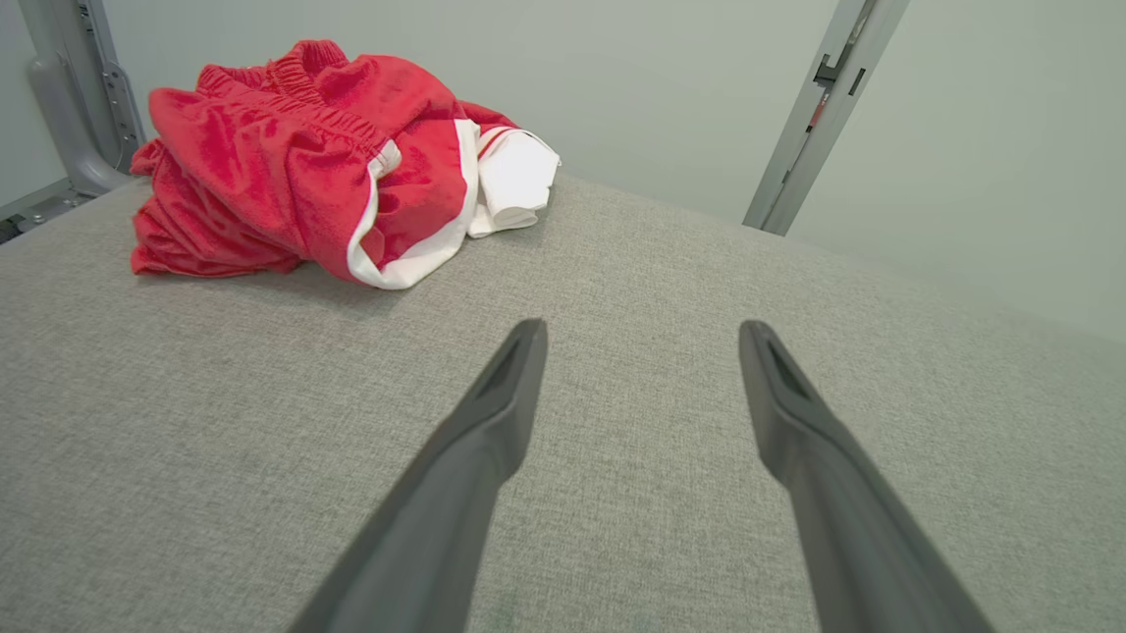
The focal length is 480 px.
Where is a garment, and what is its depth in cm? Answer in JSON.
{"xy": [324, 163], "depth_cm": 21.4}
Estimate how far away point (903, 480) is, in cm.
23.7
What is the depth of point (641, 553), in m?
0.181
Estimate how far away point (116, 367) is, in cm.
18.3
